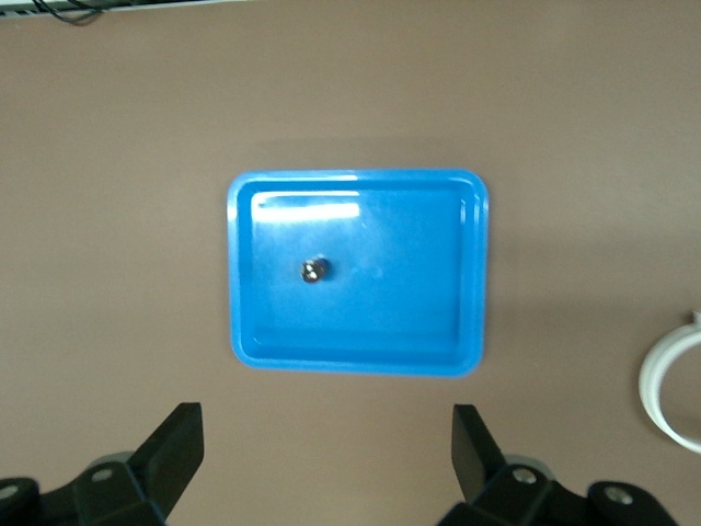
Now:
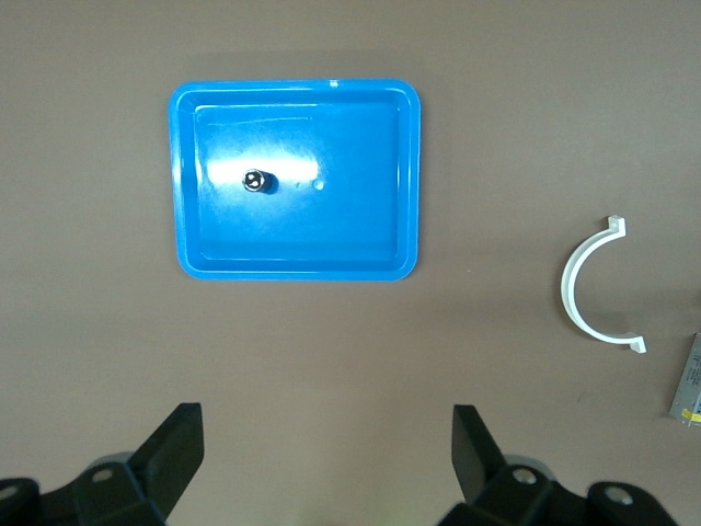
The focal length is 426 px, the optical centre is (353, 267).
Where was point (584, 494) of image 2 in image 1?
on the gripper
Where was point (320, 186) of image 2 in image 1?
[378, 275]
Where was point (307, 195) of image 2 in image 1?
[364, 284]
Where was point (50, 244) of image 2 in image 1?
[106, 326]
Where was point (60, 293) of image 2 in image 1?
[113, 374]
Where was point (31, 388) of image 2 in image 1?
[78, 468]
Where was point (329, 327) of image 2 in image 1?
[385, 419]
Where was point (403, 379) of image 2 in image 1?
hidden
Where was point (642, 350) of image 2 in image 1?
out of view
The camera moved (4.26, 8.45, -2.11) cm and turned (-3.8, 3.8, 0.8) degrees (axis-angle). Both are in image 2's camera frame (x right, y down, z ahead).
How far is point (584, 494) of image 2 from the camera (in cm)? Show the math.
Same point in image 1: it moves with the camera, so can't triangulate
Depth by eye ≈ 63.2 cm
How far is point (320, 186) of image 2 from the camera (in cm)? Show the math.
Same point in image 1: (378, 275)
Lens distortion: small
Without the rotation = (378, 275) rotated by (3.8, -3.8, -0.8) degrees = (350, 247)
Shift in y = 247 - 186 = 61 px
Pixels from centre = 247 - 267 = -20 px
Depth = (focal length * move down - pixels from centre * move ahead) / shift = (426 * 8.45 - (-20) * (-2.11)) / 61 = (3599.7 - 42.2) / 61 = 3557.5 / 61 = 58.3 cm
